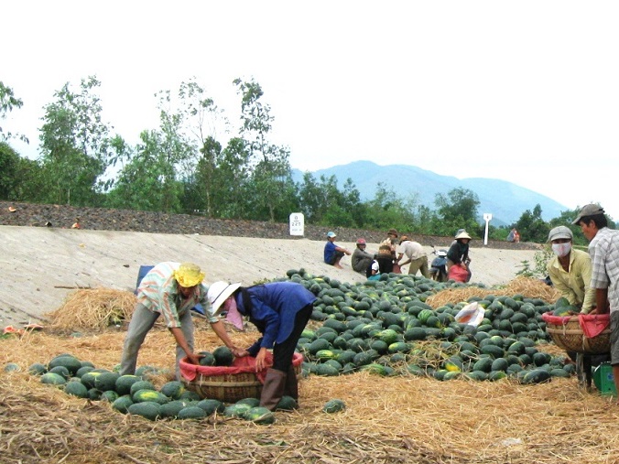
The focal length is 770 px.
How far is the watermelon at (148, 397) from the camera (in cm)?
645.7
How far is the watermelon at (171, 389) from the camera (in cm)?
676.6
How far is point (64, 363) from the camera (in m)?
7.613
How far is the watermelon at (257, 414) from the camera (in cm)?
627.3
